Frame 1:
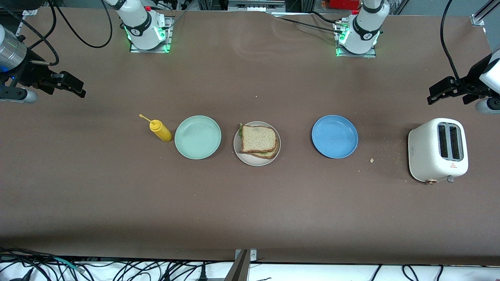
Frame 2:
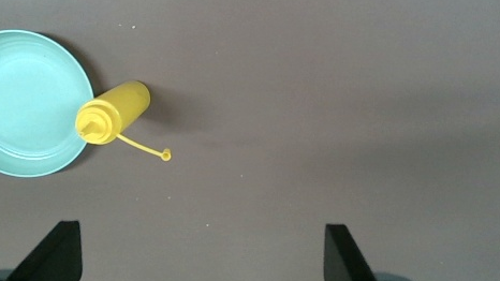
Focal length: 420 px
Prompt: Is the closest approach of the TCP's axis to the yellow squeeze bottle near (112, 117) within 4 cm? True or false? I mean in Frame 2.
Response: false

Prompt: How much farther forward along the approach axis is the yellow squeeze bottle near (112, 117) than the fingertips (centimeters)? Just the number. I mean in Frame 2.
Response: 25.2

